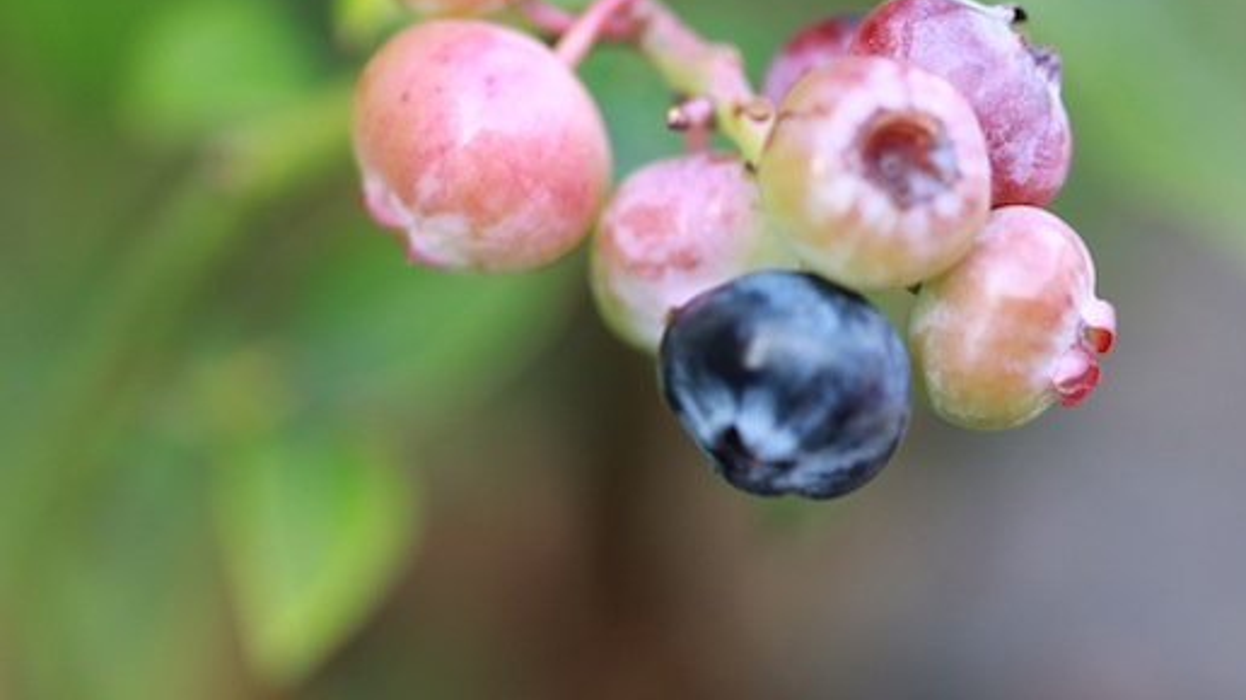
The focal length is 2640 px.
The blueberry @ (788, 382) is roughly 1.4cm across.
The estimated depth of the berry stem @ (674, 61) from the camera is 16.1cm.
